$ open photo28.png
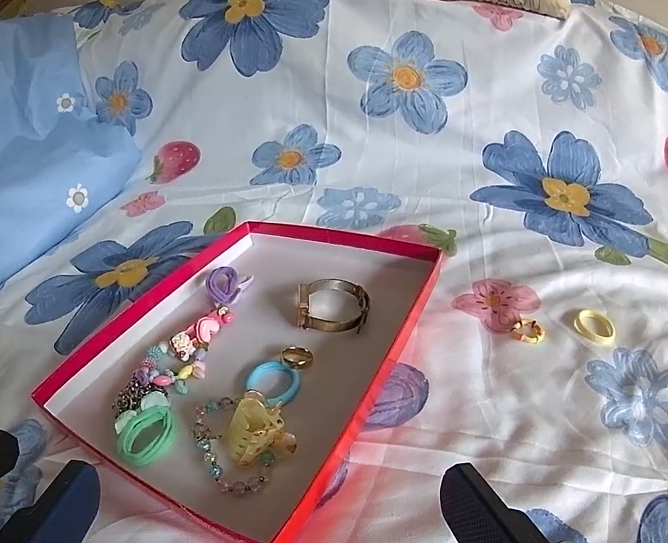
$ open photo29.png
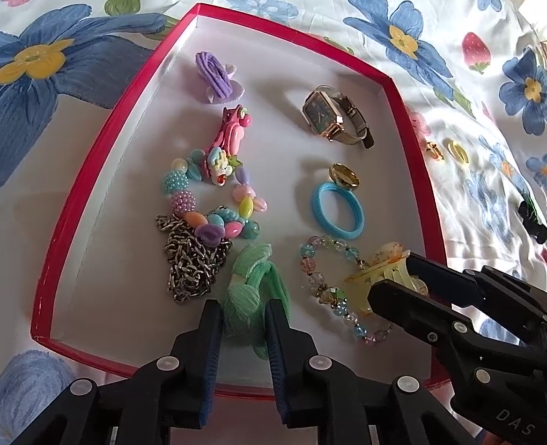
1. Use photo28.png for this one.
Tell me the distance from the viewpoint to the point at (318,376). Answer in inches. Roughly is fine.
10
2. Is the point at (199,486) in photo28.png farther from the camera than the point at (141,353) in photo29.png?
Yes
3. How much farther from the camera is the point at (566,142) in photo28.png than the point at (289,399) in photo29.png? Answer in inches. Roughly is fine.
19
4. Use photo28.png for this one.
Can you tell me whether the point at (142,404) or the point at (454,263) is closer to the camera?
point at (142,404)
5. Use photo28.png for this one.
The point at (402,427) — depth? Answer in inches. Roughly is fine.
9
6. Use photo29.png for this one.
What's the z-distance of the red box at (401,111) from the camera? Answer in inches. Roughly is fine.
11
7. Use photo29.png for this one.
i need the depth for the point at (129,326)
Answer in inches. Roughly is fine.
5
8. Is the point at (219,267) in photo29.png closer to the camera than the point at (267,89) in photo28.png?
Yes
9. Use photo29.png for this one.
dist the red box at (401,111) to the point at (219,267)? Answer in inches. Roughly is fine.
10
